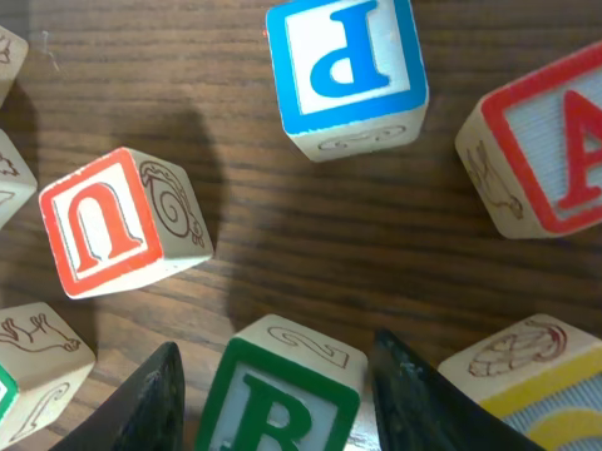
[INFO] camera depth of the point at (x=449, y=353) (inches): 4.2
[INFO] the point at (x=127, y=108) z distance from camera (inches): 5.1
[INFO] camera-to-yellow block @ (x=571, y=388) distance (inches): 2.9
[INFO] the point at (x=341, y=234) distance from viewpoint (inches): 4.5
[INFO] dist the yellow block @ (x=571, y=388) to the point at (x=253, y=271) (inches): 3.0
[INFO] closer: the point at (x=253, y=271) or the point at (x=149, y=259): point at (x=149, y=259)
[INFO] depth of the point at (x=563, y=94) (inches): 3.0
[INFO] the point at (x=286, y=378) depth value (inches): 3.2
